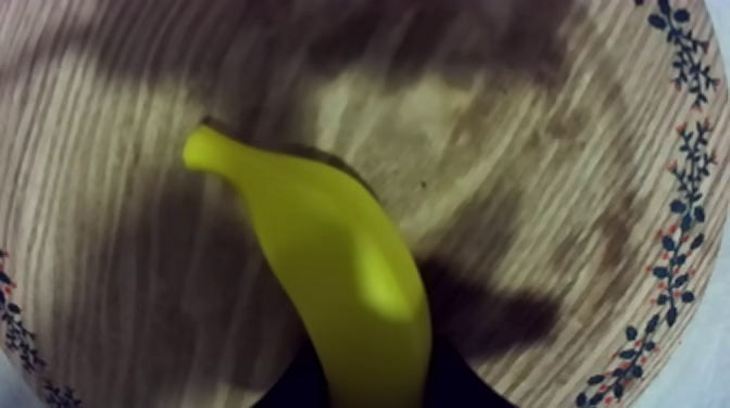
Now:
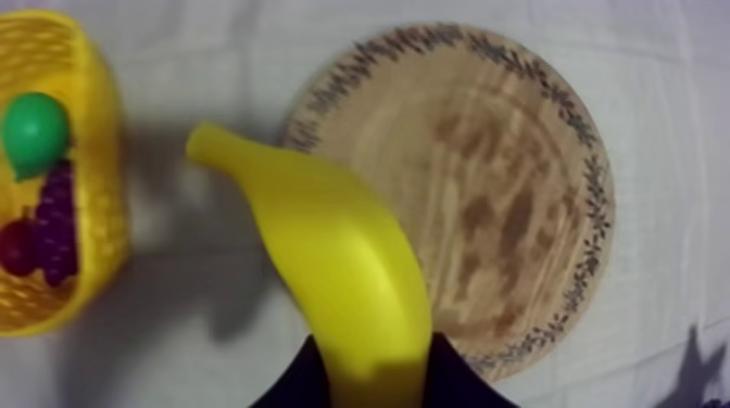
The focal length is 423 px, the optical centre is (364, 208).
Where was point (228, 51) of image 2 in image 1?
out of view
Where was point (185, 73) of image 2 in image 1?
out of view
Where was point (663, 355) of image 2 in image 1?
out of view
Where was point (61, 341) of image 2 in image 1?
out of view
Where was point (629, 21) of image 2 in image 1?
out of view
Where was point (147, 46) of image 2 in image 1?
out of view
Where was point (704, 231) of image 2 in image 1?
out of view
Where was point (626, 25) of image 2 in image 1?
out of view
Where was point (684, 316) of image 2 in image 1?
out of view
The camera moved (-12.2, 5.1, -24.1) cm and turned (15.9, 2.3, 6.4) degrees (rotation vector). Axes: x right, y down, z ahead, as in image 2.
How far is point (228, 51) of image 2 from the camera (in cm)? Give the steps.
In image 1: out of view, so can't triangulate
Depth ≈ 29.6 cm
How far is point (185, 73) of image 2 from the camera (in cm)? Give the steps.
In image 1: out of view, so can't triangulate
Depth ≈ 29.3 cm
